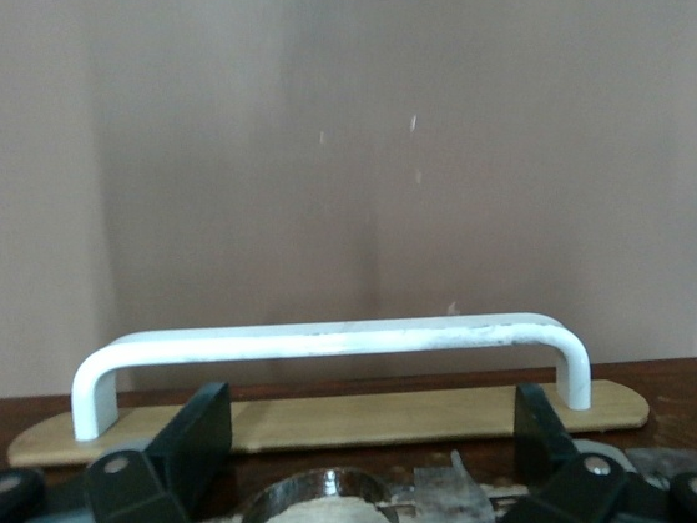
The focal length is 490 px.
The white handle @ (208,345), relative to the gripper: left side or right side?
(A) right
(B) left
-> B
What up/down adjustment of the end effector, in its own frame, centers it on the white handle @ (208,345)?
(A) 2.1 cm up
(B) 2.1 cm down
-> A
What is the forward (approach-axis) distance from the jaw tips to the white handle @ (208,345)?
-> 0.5 cm
